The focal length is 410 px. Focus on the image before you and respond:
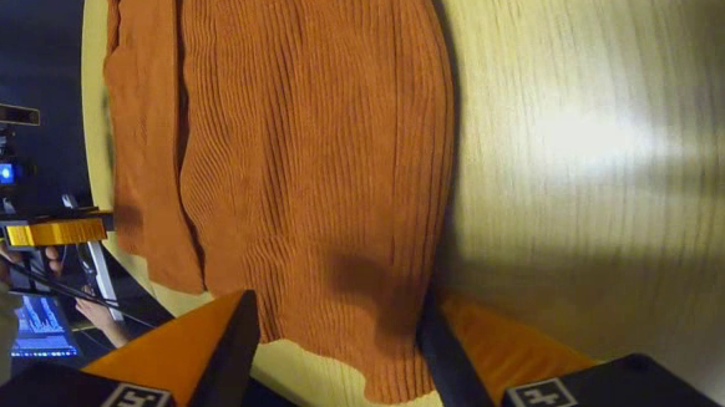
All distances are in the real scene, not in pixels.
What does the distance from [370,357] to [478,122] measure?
0.123 m

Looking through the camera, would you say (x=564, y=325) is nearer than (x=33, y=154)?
Yes

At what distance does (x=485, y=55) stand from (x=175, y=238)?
0.886 ft

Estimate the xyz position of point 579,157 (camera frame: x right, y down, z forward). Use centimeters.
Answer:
(6.4, -1.2, 10.6)

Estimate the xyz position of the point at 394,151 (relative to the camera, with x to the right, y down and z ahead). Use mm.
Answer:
(12, -21, 143)

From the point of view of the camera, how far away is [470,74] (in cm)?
12.2

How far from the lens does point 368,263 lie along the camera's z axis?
0.165m

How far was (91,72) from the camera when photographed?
53.3cm

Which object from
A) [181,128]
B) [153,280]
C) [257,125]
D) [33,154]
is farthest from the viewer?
[33,154]

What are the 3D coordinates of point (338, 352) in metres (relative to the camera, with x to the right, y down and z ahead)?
(-0.011, 0.091, 0.199)

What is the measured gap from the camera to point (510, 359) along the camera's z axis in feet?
0.327

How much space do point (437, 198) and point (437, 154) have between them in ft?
0.056

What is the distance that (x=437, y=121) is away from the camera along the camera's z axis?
0.127m

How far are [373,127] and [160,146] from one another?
0.665 feet

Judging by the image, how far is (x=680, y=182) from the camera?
0.086 meters

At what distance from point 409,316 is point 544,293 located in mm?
51

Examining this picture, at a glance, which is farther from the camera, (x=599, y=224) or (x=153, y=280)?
(x=153, y=280)

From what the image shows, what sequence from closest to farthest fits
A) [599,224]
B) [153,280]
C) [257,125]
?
[599,224], [257,125], [153,280]

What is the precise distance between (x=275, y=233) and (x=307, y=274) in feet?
0.093

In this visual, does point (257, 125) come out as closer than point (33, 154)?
Yes

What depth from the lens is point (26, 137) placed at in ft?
2.968

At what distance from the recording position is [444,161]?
5.15 inches

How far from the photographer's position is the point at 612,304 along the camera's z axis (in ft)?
0.355
